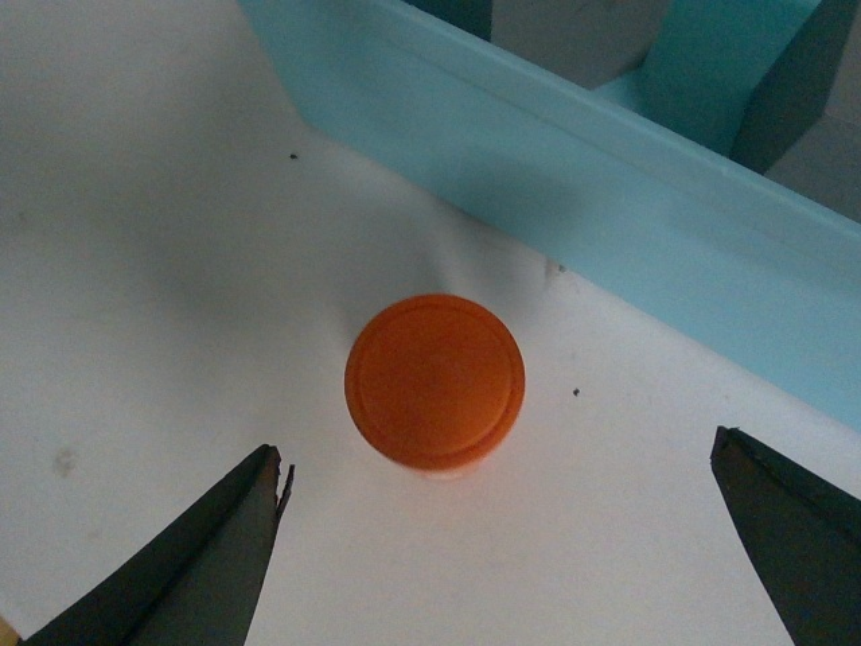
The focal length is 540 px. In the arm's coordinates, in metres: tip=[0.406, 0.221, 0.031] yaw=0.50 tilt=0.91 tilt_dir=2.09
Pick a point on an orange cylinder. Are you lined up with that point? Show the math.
Orange cylinder: at (435, 380)
Going straight down, the gripper lands at: (463, 474)
Gap right in the picture ≈ -0.008 m
Gap up in the picture ≈ 0.024 m
Picture right, in the arm's axes = (cos(yaw), sin(yaw)) = (cos(0.50), sin(0.50)) = (0.878, 0.479)
Picture up, in the arm's axes = (-sin(yaw), cos(yaw)) = (-0.479, 0.878)
Move = gap right × picture right + gap up × picture up = -0.008 × (0.878, 0.479) + 0.024 × (-0.479, 0.878) = (-0.019, 0.017) m
New position = tip + move = (0.406, 0.221) + (-0.019, 0.017) = (0.387, 0.238) m
Length of the move = √((-0.019)² + 0.017²) = 0.025 m
Lined up (within 0.02 m)? 0.025 ≥ 0.02, so no
